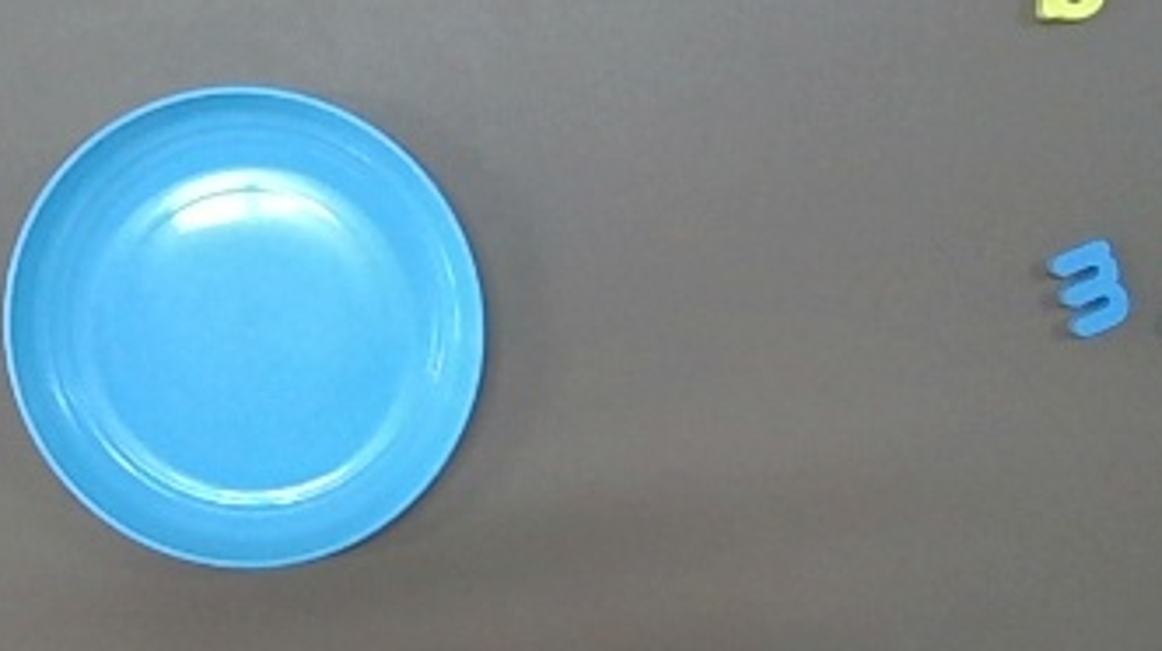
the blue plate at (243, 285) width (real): 0.195 m
